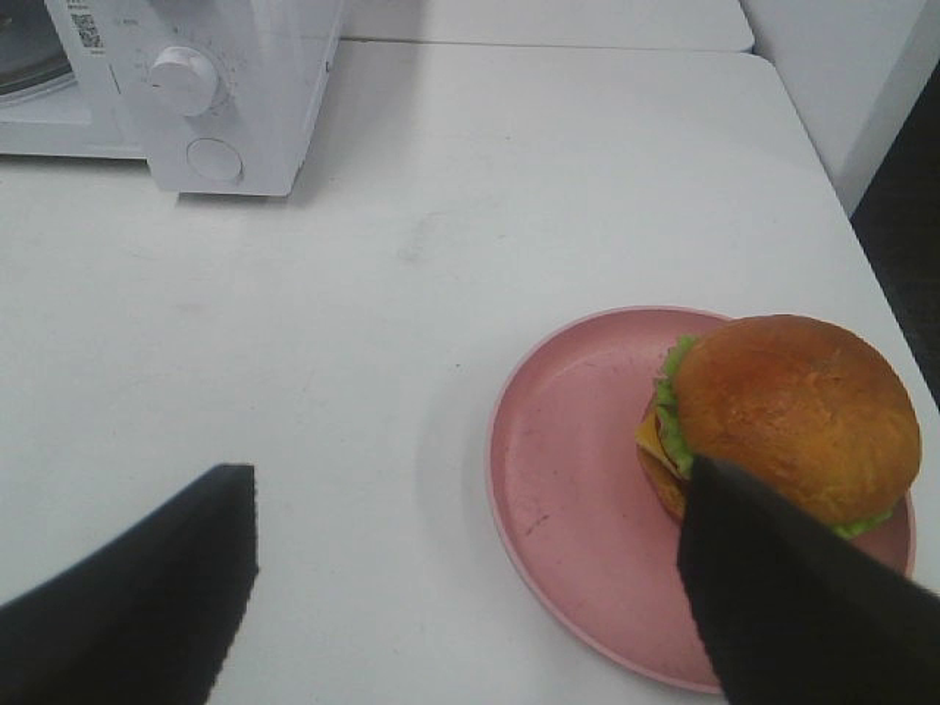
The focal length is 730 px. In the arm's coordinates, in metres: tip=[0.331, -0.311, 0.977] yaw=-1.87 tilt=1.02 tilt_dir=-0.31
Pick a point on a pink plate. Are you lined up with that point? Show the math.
Pink plate: at (566, 501)
Where the gripper would land if lowered vertically: below the image
Gap right in the image ≈ 0.060 m
Gap up in the image ≈ 0.112 m
Image right, in the arm's axes = (cos(yaw), sin(yaw)) = (cos(-1.87), sin(-1.87)) = (-0.295, -0.956)
Image up, in the arm's axes = (-sin(yaw), cos(yaw)) = (0.956, -0.295)
Move = gap right × image right + gap up × image up = 0.060 × (-0.295, -0.956) + 0.112 × (0.956, -0.295) = (0.089, -0.090) m
New position = tip + move = (0.331, -0.311) + (0.089, -0.090) = (0.420, -0.401) m
Distance to move = √(0.089² + (-0.090)²) = 0.127 m
Lined up (within 0.02 m)? 0.127 ≥ 0.02, so no
